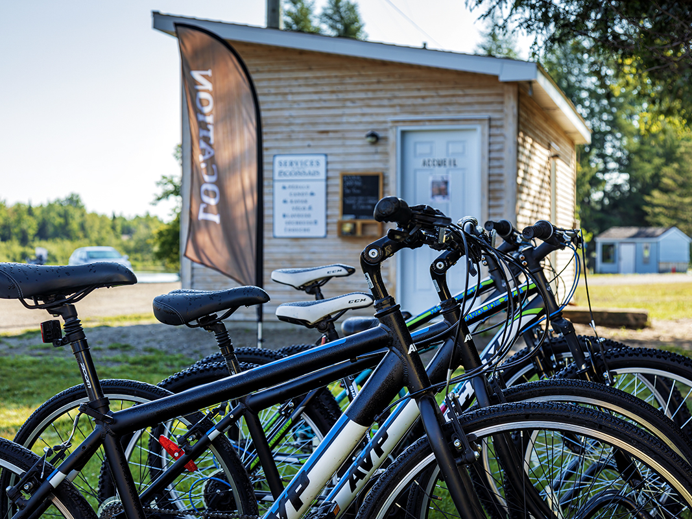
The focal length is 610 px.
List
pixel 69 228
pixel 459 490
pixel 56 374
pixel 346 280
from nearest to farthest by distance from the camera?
pixel 459 490, pixel 56 374, pixel 346 280, pixel 69 228

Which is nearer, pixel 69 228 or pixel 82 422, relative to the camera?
pixel 82 422

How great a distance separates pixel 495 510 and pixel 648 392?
1049mm

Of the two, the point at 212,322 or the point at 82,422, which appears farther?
the point at 82,422

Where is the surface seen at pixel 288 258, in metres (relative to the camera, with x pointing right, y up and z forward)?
(-0.78, 0.01, 8.20)

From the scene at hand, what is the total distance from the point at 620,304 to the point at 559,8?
7.91 metres

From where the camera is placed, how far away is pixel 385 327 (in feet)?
5.07

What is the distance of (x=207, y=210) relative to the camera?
17.4 feet

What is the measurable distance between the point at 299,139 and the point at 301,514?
275 inches

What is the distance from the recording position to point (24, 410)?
412cm

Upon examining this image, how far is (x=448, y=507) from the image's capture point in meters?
2.33

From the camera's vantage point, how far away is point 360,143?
804cm

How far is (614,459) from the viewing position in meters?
1.65

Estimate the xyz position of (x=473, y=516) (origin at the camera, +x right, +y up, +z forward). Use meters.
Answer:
(0.29, -0.58, 1.38)

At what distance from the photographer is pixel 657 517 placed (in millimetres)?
1681

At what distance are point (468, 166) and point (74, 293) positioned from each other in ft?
22.1

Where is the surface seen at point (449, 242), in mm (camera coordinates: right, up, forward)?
(247, 41, 1463)

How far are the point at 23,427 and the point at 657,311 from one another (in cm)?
1025

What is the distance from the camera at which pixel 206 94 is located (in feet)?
17.7

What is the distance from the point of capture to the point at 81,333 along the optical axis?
164cm

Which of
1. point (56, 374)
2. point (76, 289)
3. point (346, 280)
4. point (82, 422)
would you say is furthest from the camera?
point (346, 280)

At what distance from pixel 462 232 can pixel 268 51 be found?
294 inches

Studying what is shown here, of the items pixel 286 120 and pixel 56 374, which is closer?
pixel 56 374
